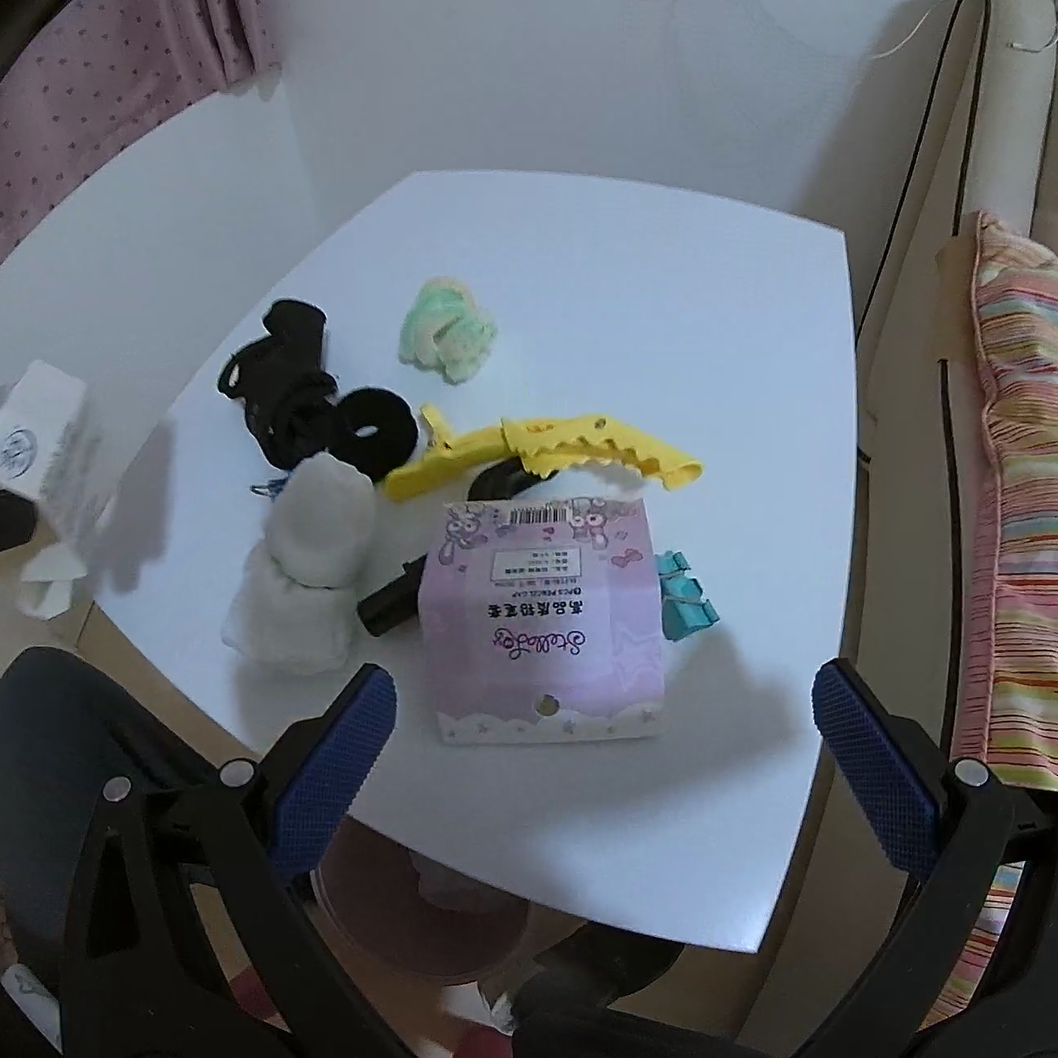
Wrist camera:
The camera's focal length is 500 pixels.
How wide is the package seen at <539, 601>, so I know how far to open the claw (cm)?

6.3

depth of the package seen at <539, 601>
In cm, please.

12.6

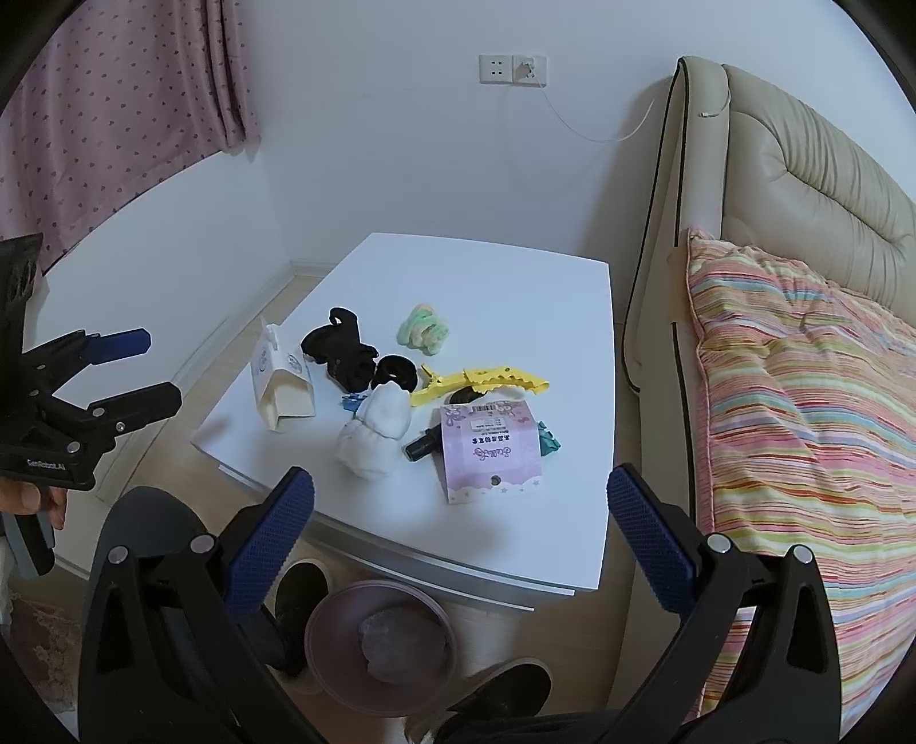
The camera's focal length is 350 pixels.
depth of the package seen at <491, 443>
In cm, please.

22.5

